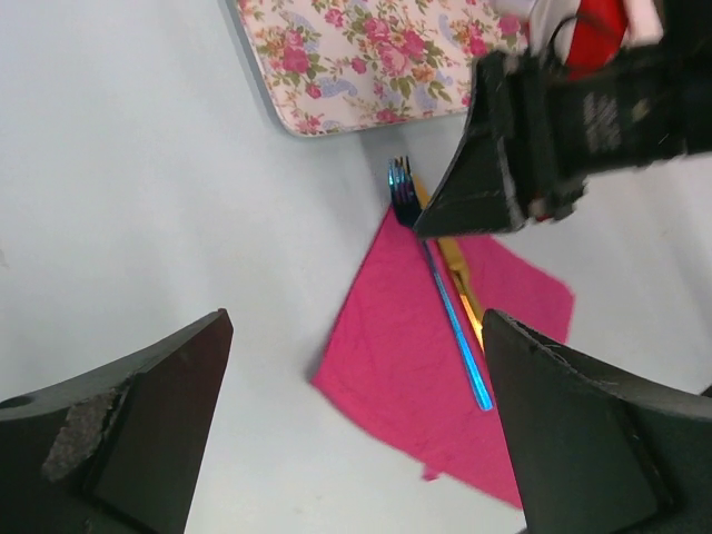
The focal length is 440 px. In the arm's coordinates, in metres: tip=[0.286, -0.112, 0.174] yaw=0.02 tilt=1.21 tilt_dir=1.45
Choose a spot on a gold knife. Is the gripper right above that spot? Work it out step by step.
Gold knife: pixel (456, 261)
Where the gripper would land: (276, 364)
Gap right in the picture ≈ 0.147 m
Gap up in the picture ≈ 0.088 m
Picture right, in the arm's axes = (cos(yaw), sin(yaw)) = (cos(0.02), sin(0.02)) = (1.000, 0.020)
Picture up, in the arm's axes = (-sin(yaw), cos(yaw)) = (-0.020, 1.000)
Move = gap right · picture right + gap up · picture up = 0.147 · (1.000, 0.020) + 0.088 · (-0.020, 1.000) = (0.145, 0.091) m
Goal = tip + move = (0.286, -0.112) + (0.145, 0.091) = (0.431, -0.021) m
Distance to move = √(0.145² + 0.091²) = 0.171 m
Lined up (within 0.02 m)? 0.171 ≥ 0.02, so no
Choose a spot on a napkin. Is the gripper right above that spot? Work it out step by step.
Napkin: pixel (392, 372)
Where the gripper would land: (276, 364)
Gap right in the picture ≈ 0.086 m
Gap up in the picture ≈ -0.004 m
Picture right, in the arm's axes = (cos(yaw), sin(yaw)) = (cos(0.02), sin(0.02)) = (1.000, 0.020)
Picture up, in the arm's axes = (-sin(yaw), cos(yaw)) = (-0.020, 1.000)
Move = gap right · picture right + gap up · picture up = 0.086 · (1.000, 0.020) + (-0.004) · (-0.020, 1.000) = (0.086, -0.002) m
Goal = tip + move = (0.286, -0.112) + (0.086, -0.002) = (0.372, -0.114) m
Distance to move = √(0.086² + (-0.002)²) = 0.086 m
Lined up (within 0.02 m)? 0.086 ≥ 0.02, so no
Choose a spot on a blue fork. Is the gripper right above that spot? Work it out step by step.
Blue fork: pixel (404, 199)
Where the gripper would land: (276, 364)
Gap right in the picture ≈ 0.098 m
Gap up in the picture ≈ 0.137 m
Picture right, in the arm's axes = (cos(yaw), sin(yaw)) = (cos(0.02), sin(0.02)) = (1.000, 0.020)
Picture up, in the arm's axes = (-sin(yaw), cos(yaw)) = (-0.020, 1.000)
Move = gap right · picture right + gap up · picture up = 0.098 · (1.000, 0.020) + 0.137 · (-0.020, 1.000) = (0.095, 0.139) m
Goal = tip + move = (0.286, -0.112) + (0.095, 0.139) = (0.381, 0.027) m
Distance to move = √(0.095² + 0.139²) = 0.168 m
Lined up (within 0.02 m)? 0.168 ≥ 0.02, so no
